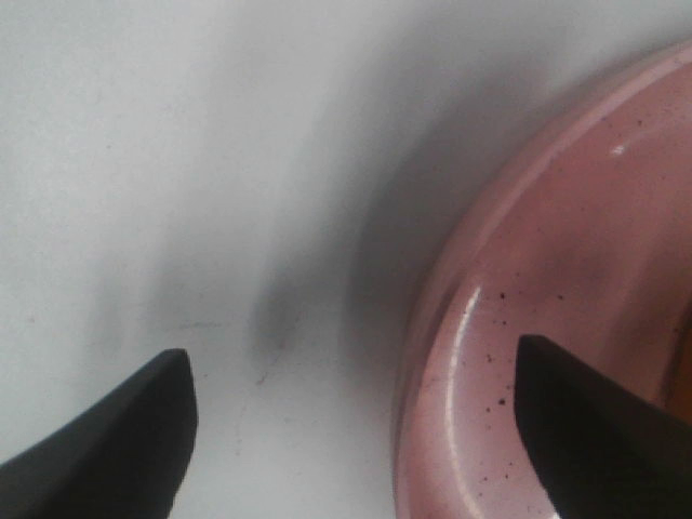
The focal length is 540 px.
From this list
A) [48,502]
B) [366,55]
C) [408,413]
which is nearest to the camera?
[48,502]

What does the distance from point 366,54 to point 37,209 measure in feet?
0.276

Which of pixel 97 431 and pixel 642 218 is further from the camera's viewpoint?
pixel 642 218

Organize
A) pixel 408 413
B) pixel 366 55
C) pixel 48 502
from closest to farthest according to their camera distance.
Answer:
pixel 48 502 → pixel 366 55 → pixel 408 413

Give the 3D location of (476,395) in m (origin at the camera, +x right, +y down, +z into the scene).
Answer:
(0.038, 0.046, 0.160)

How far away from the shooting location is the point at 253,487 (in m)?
0.157

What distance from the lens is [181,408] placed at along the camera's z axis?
0.362ft

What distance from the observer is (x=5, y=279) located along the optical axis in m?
0.128

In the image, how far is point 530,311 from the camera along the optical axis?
156 millimetres

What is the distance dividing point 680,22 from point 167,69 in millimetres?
132

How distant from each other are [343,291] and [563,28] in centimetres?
8.8

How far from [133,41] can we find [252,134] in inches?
1.25

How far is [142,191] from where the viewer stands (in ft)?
0.421

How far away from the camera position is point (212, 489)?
154 mm

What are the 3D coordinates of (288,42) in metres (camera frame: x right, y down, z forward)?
(-0.014, -0.046, 0.126)

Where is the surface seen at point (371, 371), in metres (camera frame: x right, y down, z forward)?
(0.007, 0.037, 0.154)

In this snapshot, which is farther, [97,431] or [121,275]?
[121,275]

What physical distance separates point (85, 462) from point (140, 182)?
0.070 m

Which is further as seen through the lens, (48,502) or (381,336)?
(381,336)

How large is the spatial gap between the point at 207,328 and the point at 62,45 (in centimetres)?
7.3

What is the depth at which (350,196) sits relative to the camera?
139mm

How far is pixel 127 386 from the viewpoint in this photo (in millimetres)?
97

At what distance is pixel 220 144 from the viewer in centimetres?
12.9
